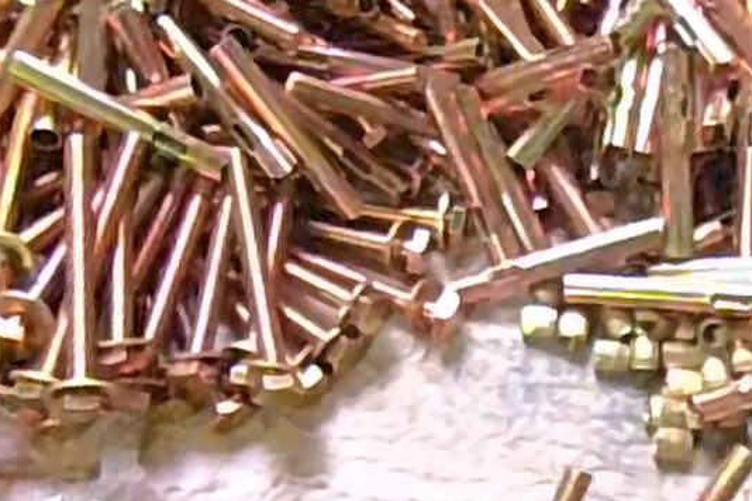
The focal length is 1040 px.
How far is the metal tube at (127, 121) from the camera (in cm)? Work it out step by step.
Edges: (2, 58), (222, 168)
Actual size ≈ 9.1 cm
Apparent size = √((222 − 2)² + (168 − 58)²) = 246 px
Distance = focal length × actual size / apparent size = 1040 × 9.1 / 246 = 38.5 cm
